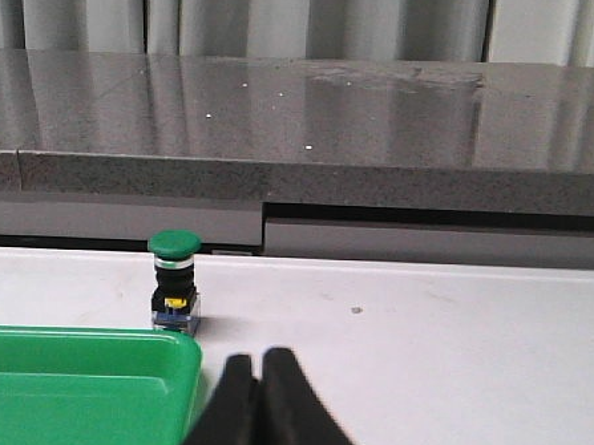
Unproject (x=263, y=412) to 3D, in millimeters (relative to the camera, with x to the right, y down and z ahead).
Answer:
(-5, 27, 91)

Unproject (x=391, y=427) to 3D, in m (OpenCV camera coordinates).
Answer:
(0.058, 0.126, 0.404)

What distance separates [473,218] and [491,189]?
3.9cm

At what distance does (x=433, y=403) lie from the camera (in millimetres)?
427

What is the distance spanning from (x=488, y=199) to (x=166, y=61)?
25.40 inches

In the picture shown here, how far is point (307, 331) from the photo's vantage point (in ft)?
1.641

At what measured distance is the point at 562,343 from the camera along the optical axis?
0.497m

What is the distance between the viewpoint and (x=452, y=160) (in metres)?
0.598

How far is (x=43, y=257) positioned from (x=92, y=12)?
666 millimetres

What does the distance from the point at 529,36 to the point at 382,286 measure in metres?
0.735

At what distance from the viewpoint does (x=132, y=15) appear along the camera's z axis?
1.115 meters

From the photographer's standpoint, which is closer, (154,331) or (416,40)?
(154,331)

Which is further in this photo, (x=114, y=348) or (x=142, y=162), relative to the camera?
(x=142, y=162)

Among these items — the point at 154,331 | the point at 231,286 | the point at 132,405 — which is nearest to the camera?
the point at 132,405

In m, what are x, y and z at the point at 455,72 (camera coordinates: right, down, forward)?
(0.247, -0.235, 1.038)

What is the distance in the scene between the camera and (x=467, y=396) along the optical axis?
436 mm

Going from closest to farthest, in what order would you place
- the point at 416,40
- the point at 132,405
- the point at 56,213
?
the point at 132,405, the point at 56,213, the point at 416,40

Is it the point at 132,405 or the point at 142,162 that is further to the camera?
the point at 142,162

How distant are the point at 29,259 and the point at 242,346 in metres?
0.245

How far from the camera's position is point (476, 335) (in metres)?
0.502

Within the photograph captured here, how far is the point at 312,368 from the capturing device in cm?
45.5

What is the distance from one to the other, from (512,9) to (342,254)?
69.7 cm

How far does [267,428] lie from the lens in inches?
3.53
